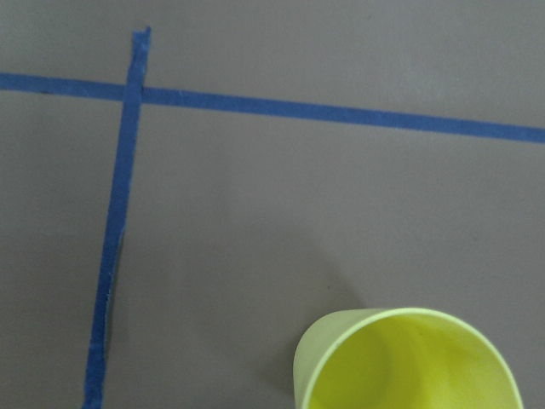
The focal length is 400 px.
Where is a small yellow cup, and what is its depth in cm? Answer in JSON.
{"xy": [381, 372], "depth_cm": 20.6}
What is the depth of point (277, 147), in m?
0.222
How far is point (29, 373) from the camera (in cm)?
19.4
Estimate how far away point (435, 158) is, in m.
0.230
